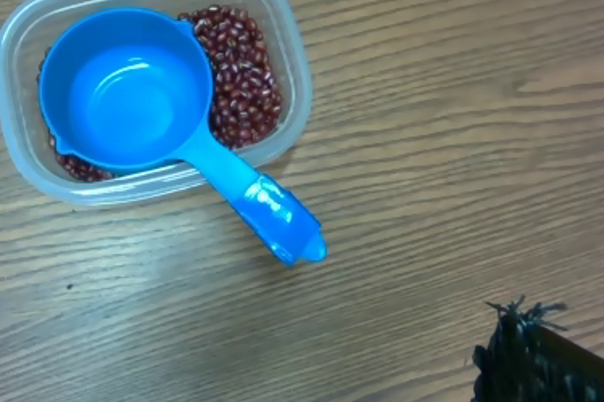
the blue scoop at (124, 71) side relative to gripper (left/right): left
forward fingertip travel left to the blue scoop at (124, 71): 23 centimetres
